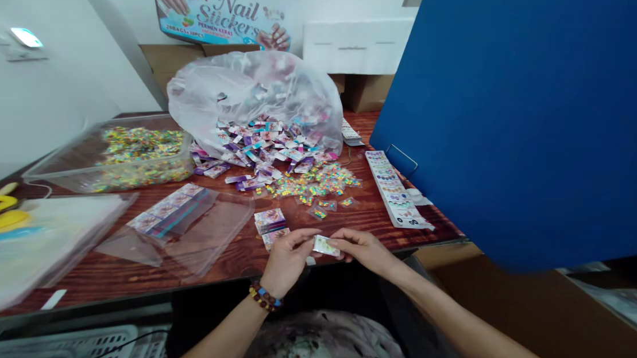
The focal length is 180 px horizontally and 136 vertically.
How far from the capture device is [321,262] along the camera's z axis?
1.202 ft

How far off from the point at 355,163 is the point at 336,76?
0.676 metres

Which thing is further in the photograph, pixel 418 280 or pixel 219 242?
pixel 219 242

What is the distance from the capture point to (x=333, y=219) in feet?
1.482

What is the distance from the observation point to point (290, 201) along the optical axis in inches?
18.90

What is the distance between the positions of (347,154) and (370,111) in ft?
1.989

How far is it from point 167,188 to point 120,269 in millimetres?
270

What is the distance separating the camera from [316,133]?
615 mm

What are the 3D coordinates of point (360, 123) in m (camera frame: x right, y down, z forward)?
(0.215, -0.390, 0.971)

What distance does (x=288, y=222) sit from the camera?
43.1 centimetres

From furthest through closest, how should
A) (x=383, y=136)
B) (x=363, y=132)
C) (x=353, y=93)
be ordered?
(x=353, y=93), (x=363, y=132), (x=383, y=136)

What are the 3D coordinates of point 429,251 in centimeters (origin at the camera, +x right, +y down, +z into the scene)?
(23.3, 20.3, 42.7)

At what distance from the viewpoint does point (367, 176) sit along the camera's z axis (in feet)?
1.973

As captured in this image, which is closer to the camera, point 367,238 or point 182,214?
point 367,238

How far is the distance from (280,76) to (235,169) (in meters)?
0.497

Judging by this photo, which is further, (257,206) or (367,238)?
(257,206)

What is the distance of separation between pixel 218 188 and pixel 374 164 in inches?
19.37

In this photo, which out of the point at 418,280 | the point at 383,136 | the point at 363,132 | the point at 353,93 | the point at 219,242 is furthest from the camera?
the point at 353,93

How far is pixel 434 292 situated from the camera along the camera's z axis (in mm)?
267

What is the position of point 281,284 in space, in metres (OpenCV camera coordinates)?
(-0.051, 0.190, 0.248)

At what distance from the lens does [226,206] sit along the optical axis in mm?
448

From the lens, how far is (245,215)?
1.410 ft

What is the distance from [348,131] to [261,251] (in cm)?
66.4
